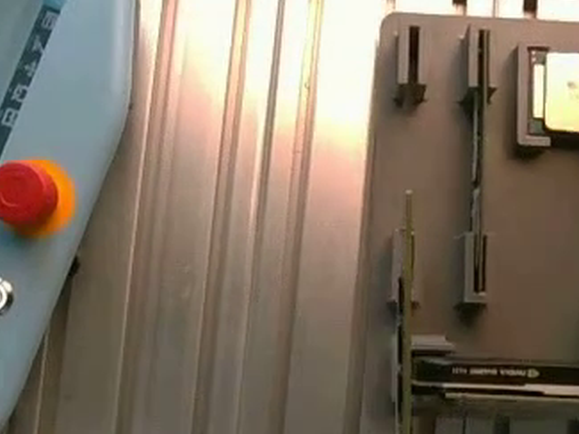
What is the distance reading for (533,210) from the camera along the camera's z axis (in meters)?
0.364

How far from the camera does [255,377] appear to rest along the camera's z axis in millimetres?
367

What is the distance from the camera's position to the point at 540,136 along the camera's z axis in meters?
0.360

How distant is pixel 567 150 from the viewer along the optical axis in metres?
0.369

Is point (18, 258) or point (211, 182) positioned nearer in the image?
point (18, 258)

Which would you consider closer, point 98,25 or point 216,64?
point 98,25

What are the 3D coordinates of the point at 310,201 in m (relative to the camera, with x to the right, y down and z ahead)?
(0.012, -0.008, 0.381)

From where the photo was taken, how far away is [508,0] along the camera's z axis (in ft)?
1.294

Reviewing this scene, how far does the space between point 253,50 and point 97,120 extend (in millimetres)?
97

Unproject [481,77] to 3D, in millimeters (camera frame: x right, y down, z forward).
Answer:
(98, -71, 355)

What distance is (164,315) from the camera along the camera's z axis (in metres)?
0.377

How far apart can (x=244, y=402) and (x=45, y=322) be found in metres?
0.105

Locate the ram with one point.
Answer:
(407, 379)

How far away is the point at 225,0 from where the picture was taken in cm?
40.5

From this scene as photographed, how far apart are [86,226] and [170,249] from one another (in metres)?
0.047

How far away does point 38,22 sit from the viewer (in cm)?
36.7

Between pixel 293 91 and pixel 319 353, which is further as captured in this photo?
pixel 293 91

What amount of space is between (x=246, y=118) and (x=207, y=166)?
3.4cm
